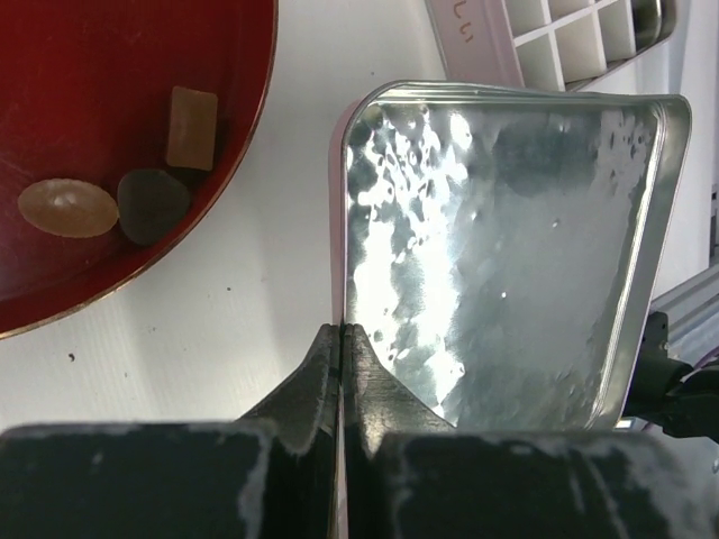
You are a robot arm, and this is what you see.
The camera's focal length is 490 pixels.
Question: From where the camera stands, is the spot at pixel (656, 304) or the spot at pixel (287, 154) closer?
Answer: spot at pixel (287, 154)

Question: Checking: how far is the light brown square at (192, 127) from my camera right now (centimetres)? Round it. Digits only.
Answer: 23

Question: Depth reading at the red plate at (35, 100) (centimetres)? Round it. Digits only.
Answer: 20

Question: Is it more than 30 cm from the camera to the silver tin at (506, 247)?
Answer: no

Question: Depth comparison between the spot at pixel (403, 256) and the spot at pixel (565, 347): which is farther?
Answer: spot at pixel (565, 347)

